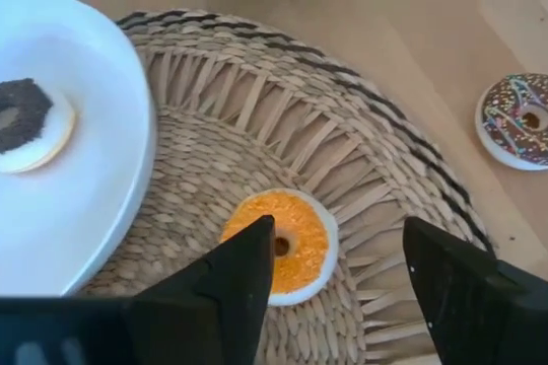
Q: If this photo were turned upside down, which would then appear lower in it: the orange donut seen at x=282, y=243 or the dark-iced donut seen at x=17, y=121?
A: The dark-iced donut
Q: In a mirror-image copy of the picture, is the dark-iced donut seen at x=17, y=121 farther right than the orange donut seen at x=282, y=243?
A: Yes
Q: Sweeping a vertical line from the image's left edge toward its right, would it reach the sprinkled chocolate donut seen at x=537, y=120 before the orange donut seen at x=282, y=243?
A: No
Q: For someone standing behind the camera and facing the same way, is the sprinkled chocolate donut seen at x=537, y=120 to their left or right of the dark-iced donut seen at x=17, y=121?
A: Right
